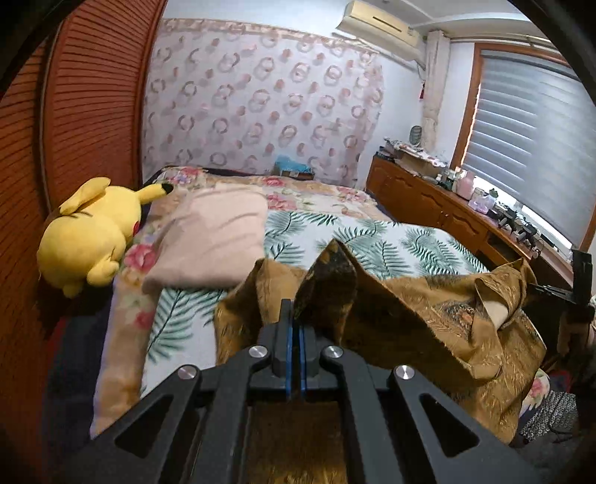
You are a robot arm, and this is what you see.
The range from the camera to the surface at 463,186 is 147 cm.
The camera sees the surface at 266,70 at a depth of 155 cm.
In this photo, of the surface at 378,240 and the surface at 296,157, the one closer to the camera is the surface at 378,240.
